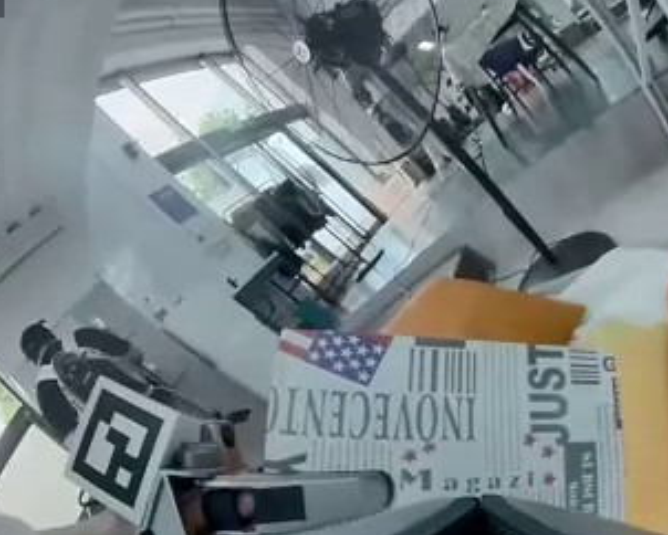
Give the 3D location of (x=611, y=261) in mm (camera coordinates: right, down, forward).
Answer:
(518, -32, 494)

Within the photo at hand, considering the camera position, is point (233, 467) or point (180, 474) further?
point (233, 467)

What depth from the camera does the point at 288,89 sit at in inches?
256.63

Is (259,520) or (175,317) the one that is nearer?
(259,520)

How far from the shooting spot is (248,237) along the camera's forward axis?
3.994 metres

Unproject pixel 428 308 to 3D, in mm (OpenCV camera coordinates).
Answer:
(201, 88, 715)

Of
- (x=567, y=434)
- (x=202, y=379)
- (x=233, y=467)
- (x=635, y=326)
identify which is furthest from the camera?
(x=202, y=379)

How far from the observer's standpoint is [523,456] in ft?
0.543

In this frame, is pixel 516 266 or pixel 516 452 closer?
pixel 516 452

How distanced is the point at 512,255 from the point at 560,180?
436mm

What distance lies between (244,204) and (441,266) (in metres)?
2.863

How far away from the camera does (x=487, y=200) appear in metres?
1.431

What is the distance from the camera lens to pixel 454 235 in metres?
1.599

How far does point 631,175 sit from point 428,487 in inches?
59.80

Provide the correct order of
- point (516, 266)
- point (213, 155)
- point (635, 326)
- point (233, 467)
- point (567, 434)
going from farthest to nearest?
point (213, 155) → point (516, 266) → point (635, 326) → point (233, 467) → point (567, 434)

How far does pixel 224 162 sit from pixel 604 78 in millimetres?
4590

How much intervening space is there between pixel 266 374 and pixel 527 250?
210.1 cm

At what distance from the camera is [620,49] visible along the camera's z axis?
82.2 cm

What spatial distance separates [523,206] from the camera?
1.359 metres

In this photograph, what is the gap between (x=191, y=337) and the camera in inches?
100.91

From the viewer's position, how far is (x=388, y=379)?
206 millimetres

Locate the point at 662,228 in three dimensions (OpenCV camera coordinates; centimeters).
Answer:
(97.4, -17.6, 70.4)

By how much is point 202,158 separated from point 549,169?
4.517m
